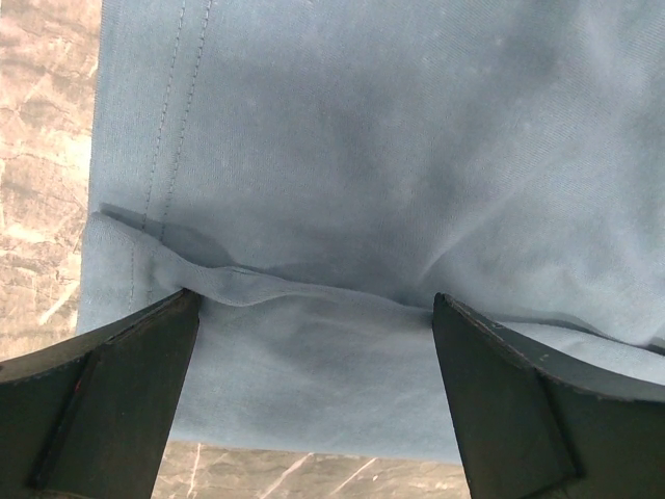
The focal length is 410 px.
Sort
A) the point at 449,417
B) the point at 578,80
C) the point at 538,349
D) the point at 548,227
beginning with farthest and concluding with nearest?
the point at 449,417 > the point at 548,227 > the point at 578,80 > the point at 538,349

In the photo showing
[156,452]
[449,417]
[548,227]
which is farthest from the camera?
[449,417]

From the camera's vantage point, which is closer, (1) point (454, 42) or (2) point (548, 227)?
(1) point (454, 42)

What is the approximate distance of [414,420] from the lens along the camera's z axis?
190 mm

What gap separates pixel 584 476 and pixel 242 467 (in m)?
0.17

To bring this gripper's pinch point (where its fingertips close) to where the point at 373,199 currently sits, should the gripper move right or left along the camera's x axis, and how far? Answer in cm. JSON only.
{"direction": "right", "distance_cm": 2.1}

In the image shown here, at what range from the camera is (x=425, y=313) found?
16.4 cm

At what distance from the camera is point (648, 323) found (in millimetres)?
176

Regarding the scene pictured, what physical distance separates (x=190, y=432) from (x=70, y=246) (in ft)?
0.30

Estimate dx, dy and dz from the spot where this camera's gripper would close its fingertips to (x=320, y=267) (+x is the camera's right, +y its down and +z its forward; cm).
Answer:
(0.2, -1.2, 0.6)

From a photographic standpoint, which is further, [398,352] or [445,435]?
[445,435]

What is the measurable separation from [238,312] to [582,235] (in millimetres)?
139

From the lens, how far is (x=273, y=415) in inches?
7.07

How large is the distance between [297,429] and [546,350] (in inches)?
5.04

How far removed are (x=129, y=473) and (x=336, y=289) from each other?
8.6 centimetres

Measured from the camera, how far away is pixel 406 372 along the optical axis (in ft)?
0.58

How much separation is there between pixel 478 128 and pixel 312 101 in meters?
0.06

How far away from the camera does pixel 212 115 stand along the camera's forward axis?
0.13 meters

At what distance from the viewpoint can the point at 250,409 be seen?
0.578ft

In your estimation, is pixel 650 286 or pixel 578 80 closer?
pixel 578 80

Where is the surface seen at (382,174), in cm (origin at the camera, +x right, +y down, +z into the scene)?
(1.8, -2.7, 14.3)

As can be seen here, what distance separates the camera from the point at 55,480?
0.247 ft

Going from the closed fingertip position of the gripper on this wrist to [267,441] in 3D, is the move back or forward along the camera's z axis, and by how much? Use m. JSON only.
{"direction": "forward", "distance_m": 0.037}

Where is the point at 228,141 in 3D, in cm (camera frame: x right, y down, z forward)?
(-3.4, -3.6, 13.2)

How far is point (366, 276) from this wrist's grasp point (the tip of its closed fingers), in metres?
0.02

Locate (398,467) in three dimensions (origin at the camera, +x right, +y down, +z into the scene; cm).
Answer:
(3.5, 11.2, 21.0)

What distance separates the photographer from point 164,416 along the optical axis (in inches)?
4.72
